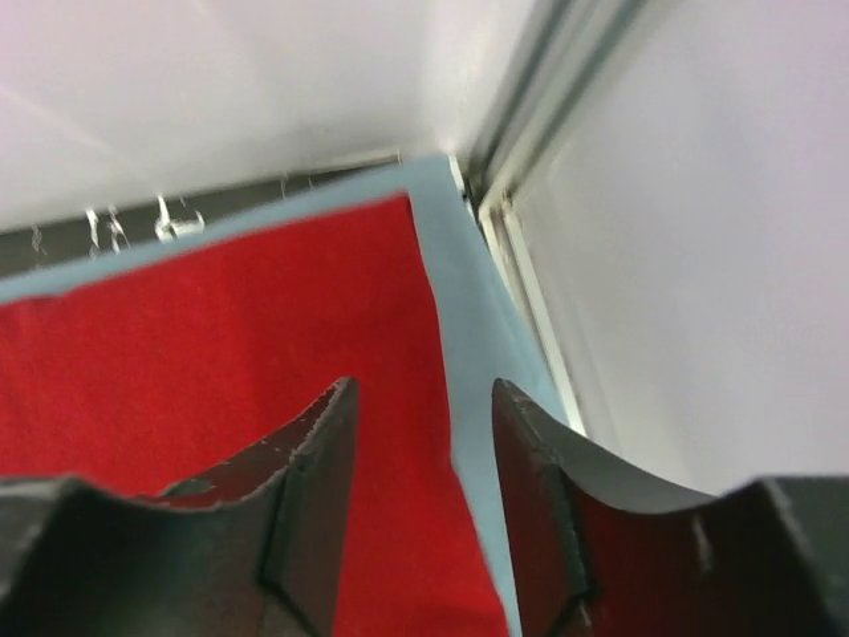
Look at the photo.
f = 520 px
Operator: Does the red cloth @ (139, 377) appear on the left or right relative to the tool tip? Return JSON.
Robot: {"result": "left"}
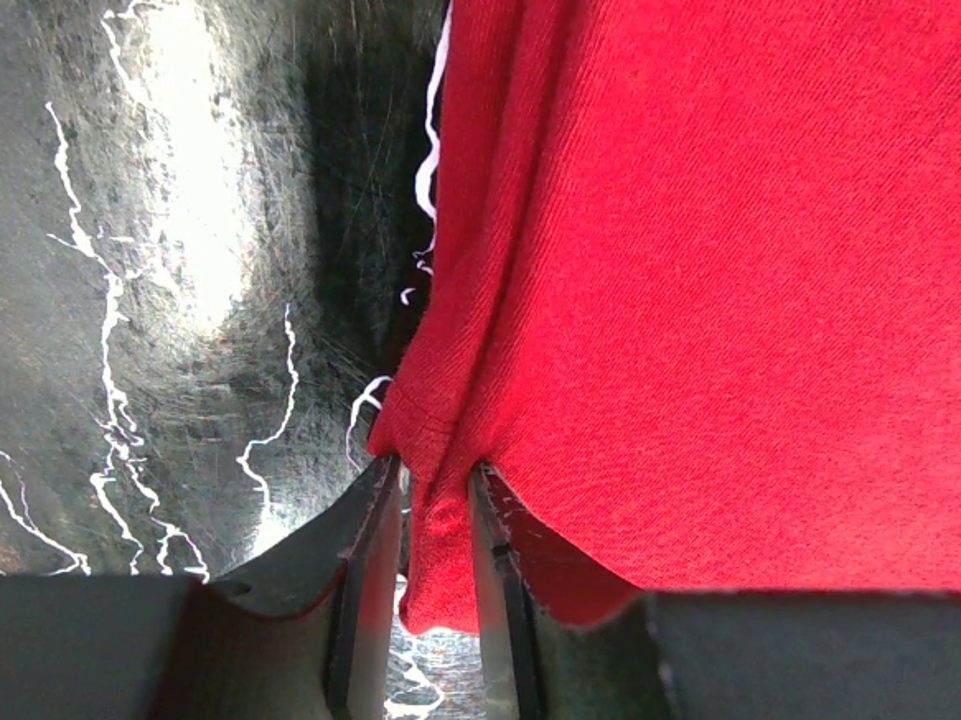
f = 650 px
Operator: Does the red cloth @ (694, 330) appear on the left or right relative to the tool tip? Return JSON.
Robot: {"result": "right"}
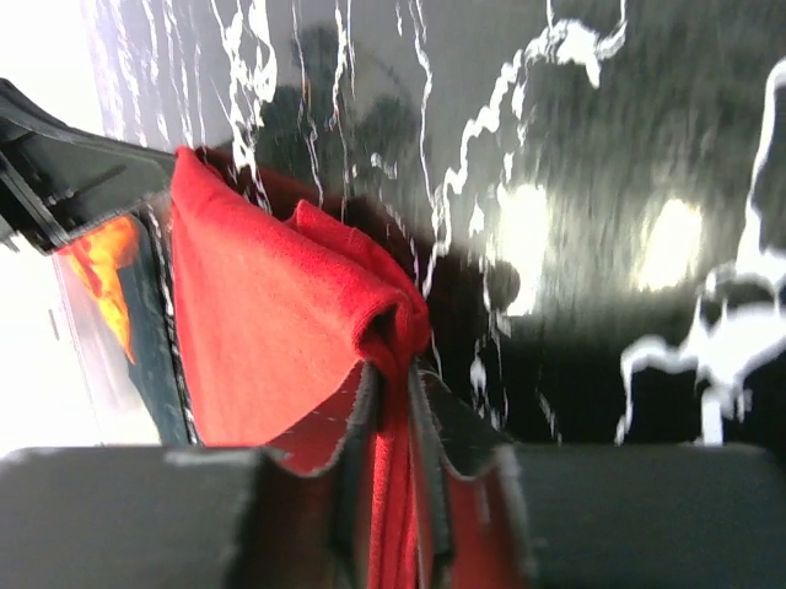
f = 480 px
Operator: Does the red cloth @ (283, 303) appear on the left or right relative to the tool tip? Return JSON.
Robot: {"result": "left"}
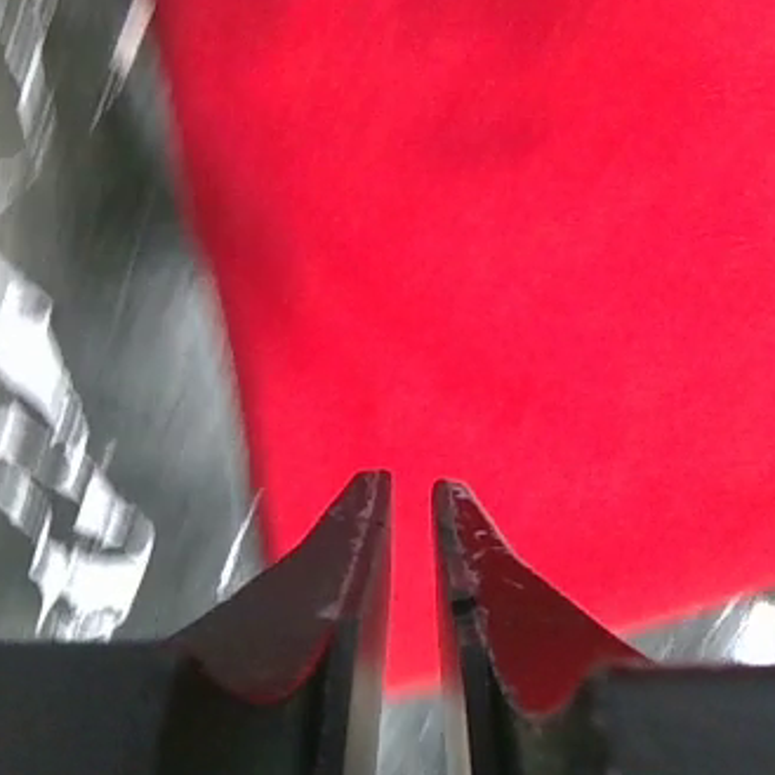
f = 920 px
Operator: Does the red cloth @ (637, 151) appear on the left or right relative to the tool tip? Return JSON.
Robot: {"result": "right"}
